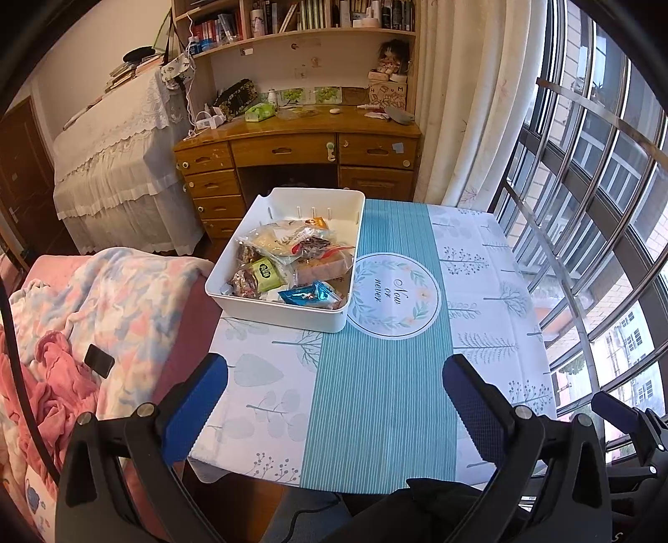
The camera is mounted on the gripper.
Prompt: Depth reading at the spot at (272,489) in cm? No need to be exact.
Response: 75 centimeters

Prompt: How far off is the white bin @ (279,310) from the spot at (407,389) in cm? No need to be exact.
Response: 24 centimeters

Prompt: Where in the image can you see the wooden desk?
Response: (292,155)

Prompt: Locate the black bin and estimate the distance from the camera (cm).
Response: This image doesn't seem to have a black bin in it.

